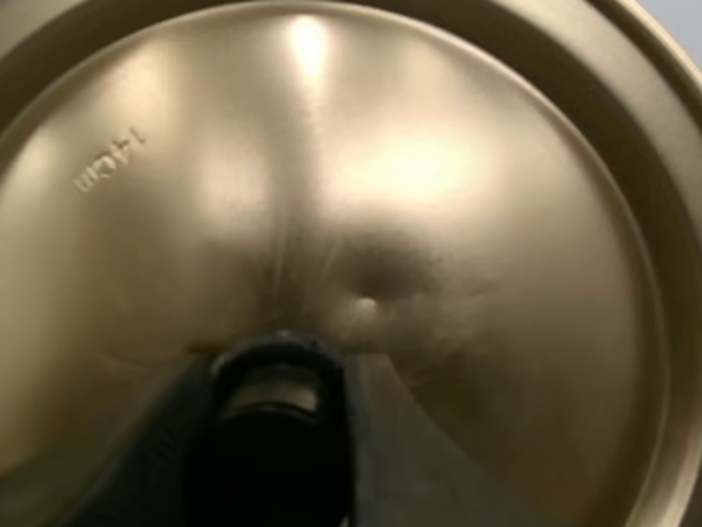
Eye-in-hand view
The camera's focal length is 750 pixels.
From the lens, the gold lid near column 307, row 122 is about 15.0 cm away.
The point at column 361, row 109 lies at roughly 15.0 cm from the camera.
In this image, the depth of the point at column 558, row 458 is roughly 15.8 cm.
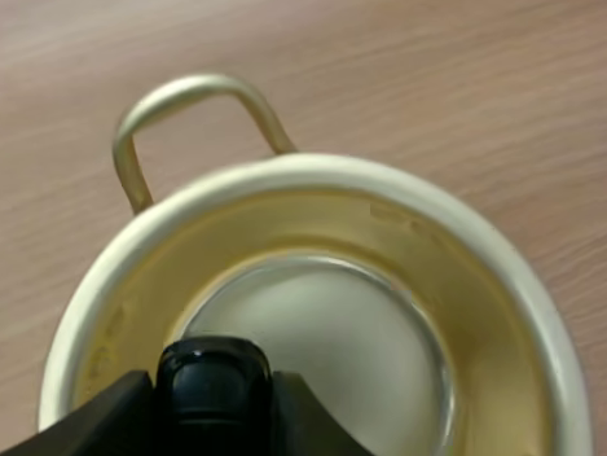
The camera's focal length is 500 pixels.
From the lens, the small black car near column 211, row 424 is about 10.5 cm away.
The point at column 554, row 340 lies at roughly 15.4 cm from the camera.
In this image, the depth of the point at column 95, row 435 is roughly 8.1 cm.
